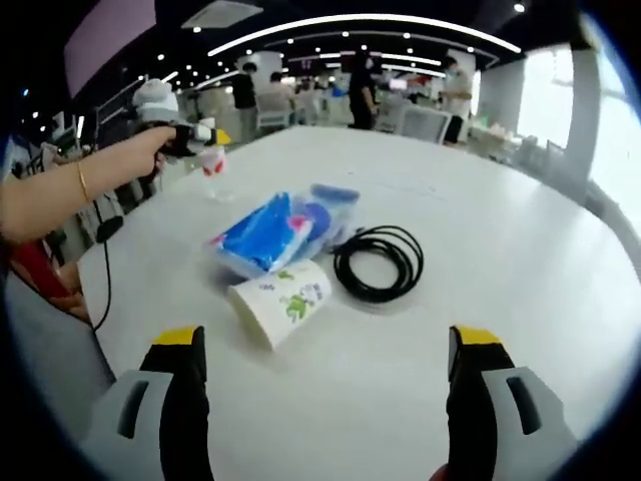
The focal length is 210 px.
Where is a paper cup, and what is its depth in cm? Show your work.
Pixel: (280, 299)
Opposite edges: (264, 275), (305, 321)
Span in the image = √((305 - 264)² + (321 - 275)²) = 62 px
True span ≈ 5.2 cm
Depth = focal length · true span / span in the image = 210 · 5.2 / 62 = 17.6 cm
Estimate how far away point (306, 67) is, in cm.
252.3
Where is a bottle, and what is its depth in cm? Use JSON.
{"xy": [212, 165], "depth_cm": 34.6}
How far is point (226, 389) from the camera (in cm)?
14.2
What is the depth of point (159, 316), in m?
0.194
